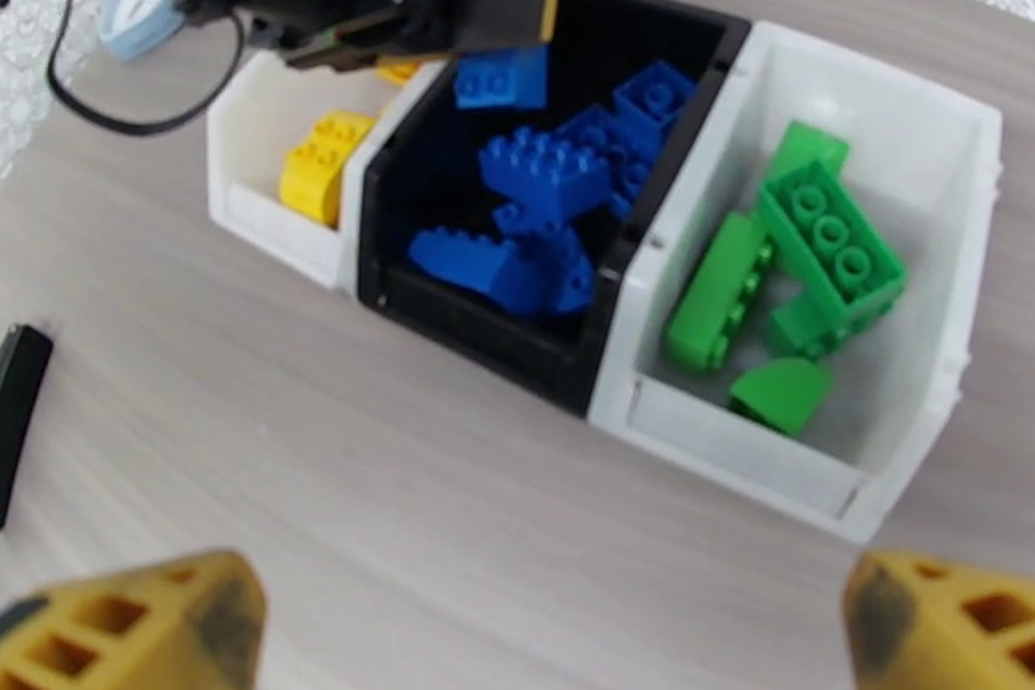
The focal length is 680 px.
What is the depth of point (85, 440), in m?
0.319
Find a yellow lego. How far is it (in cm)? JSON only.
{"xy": [312, 168], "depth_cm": 31.0}
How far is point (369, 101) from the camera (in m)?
0.395
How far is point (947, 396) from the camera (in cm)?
18.7
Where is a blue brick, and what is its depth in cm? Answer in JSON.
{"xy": [507, 77], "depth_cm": 25.0}
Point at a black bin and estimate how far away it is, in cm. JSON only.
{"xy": [422, 182], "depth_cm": 29.3}
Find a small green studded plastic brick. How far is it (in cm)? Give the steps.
Location: (706, 320)
Opposite edges: (692, 279), (746, 306)
Apparent size = √((746 − 692)² + (306 − 279)²) = 60 px
Real size ≈ 2.5 cm
Distance from the camera = focal length × real size / apparent size = 680 × 2.5 / 60 = 28.3 cm
